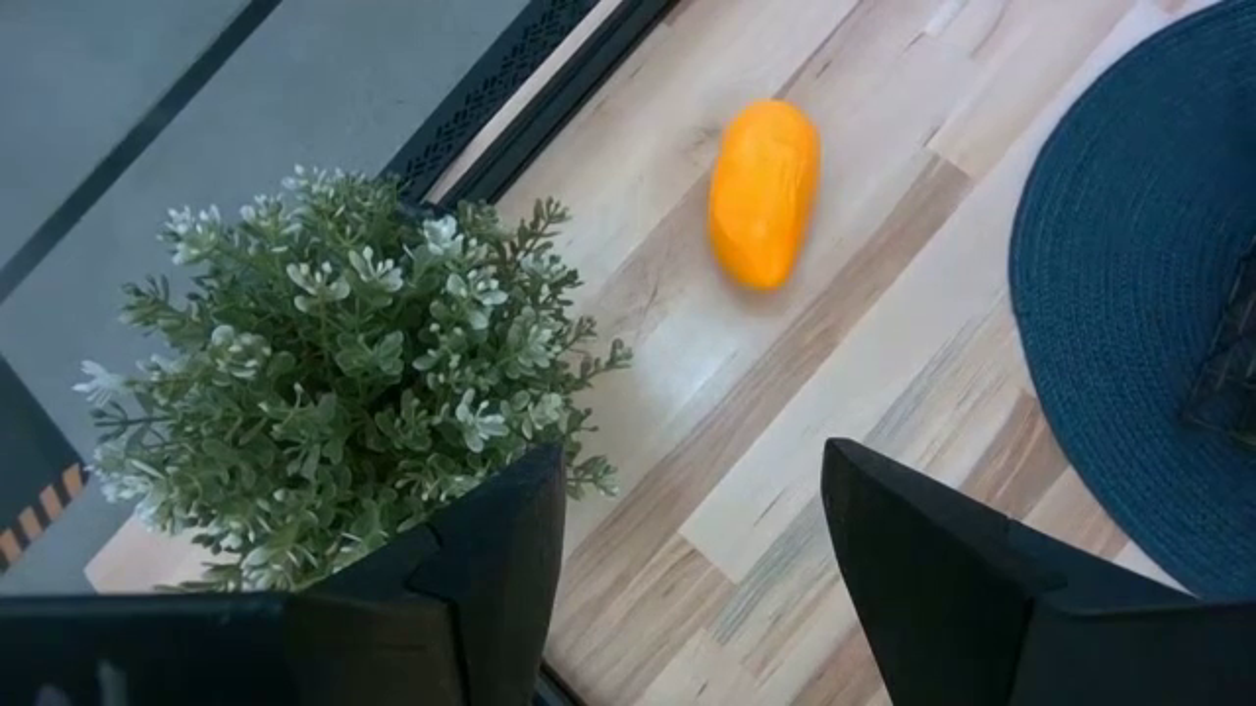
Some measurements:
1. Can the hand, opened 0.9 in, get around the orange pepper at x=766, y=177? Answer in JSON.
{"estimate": false}
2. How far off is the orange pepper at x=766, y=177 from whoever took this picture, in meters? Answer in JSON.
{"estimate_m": 0.343}
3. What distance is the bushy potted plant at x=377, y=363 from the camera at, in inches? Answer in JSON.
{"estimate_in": 7.8}
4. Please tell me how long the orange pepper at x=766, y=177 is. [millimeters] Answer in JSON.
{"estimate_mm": 106}
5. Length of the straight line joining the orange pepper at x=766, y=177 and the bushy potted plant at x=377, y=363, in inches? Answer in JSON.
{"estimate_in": 9.1}
